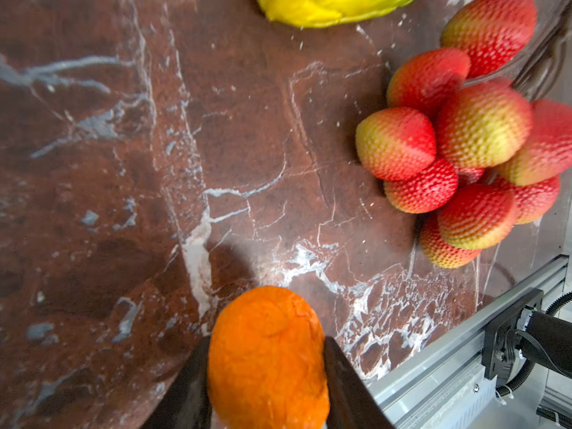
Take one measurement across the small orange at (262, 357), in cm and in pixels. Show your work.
Real span ≈ 3.8 cm
Endpoints: (208, 357), (322, 357)
Span in pixels = 322 - 208 = 114 px
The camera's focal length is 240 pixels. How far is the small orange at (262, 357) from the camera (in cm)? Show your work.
Distance from the camera = focal length · real span / span in pixels = 240 · 3.8 / 114 = 8.0 cm
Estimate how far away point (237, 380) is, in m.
0.07
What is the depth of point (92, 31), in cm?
7.8
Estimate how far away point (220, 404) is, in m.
0.07
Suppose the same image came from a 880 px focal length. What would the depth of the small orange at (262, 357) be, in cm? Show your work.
Distance from the camera = focal length · real span / span in pixels = 880 · 3.8 / 114 = 29.3 cm
